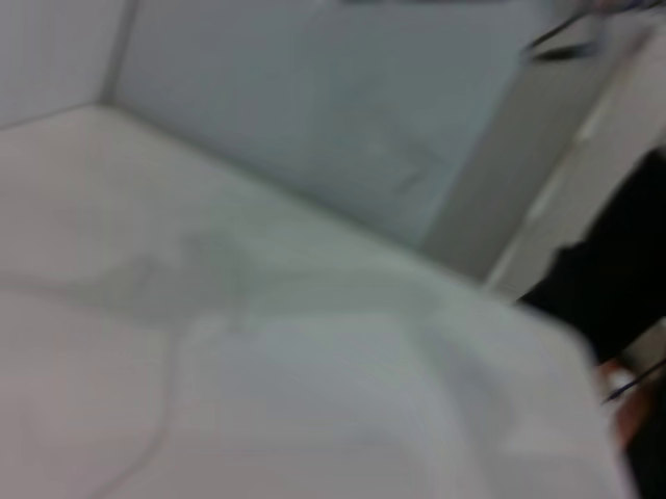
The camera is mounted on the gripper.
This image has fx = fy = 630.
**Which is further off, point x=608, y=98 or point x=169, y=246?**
point x=608, y=98

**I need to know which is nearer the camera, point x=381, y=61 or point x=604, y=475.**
point x=604, y=475

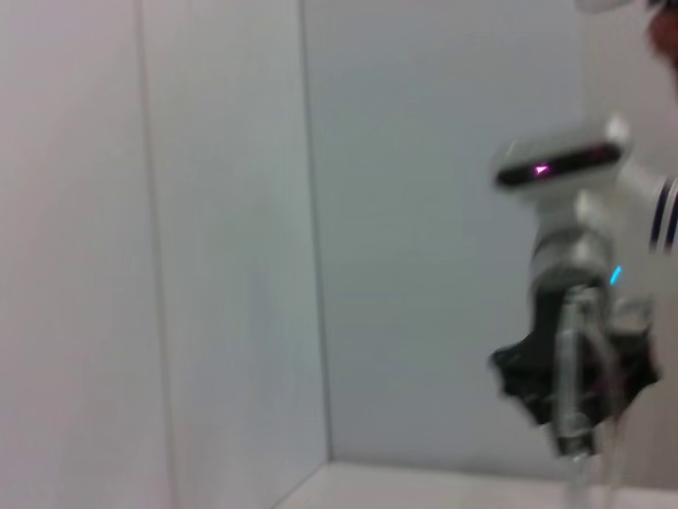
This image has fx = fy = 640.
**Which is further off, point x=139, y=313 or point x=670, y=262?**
point x=670, y=262

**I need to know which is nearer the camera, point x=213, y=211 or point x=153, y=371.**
point x=153, y=371

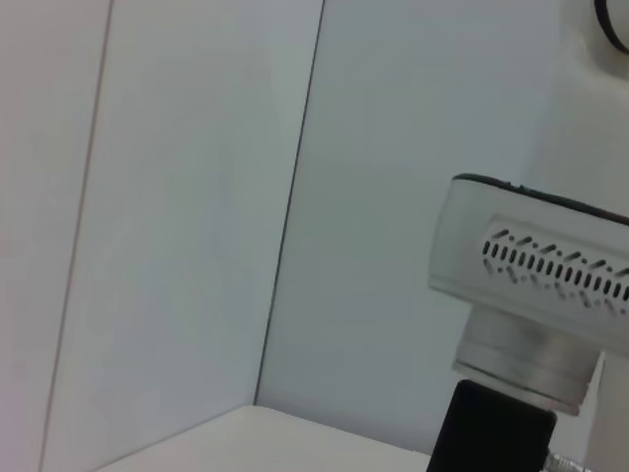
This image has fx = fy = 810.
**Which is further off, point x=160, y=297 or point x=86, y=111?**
point x=160, y=297

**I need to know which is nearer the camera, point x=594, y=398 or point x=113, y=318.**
point x=113, y=318

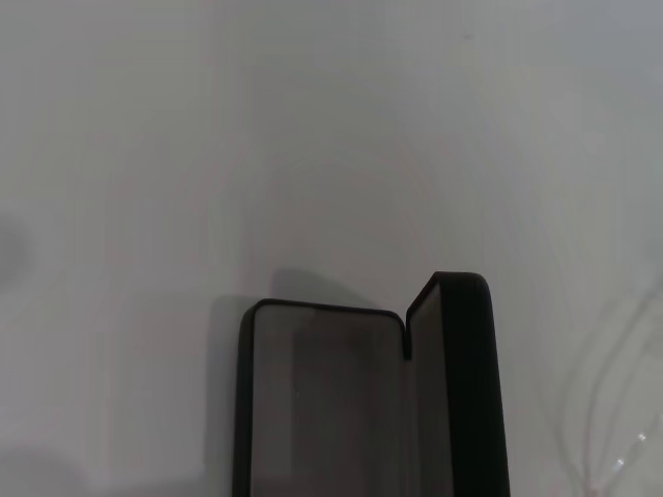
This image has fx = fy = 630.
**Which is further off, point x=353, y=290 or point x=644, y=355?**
point x=644, y=355

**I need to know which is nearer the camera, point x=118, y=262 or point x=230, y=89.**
point x=118, y=262

